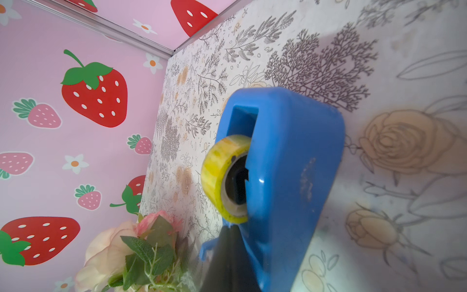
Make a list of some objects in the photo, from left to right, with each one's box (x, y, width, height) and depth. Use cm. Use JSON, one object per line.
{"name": "pink artificial flower", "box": [75, 221, 61, 71], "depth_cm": 20.0}
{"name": "pink artificial flower", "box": [134, 210, 49, 27], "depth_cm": 25.6}
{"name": "yellow tape roll", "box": [201, 135, 50, 89], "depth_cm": 8.1}

